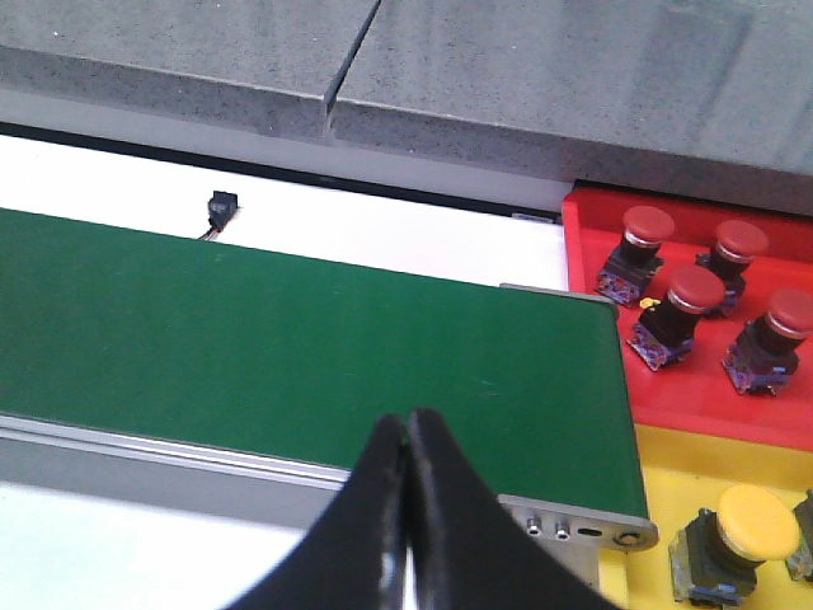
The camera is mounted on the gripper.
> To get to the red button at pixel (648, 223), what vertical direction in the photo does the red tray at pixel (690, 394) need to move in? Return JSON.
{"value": "up"}
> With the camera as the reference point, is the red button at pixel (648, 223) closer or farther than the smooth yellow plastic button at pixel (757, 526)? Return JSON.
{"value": "farther"}
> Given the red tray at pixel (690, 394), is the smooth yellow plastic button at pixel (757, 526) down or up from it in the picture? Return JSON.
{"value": "down"}
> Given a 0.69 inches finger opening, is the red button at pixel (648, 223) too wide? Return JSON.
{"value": true}
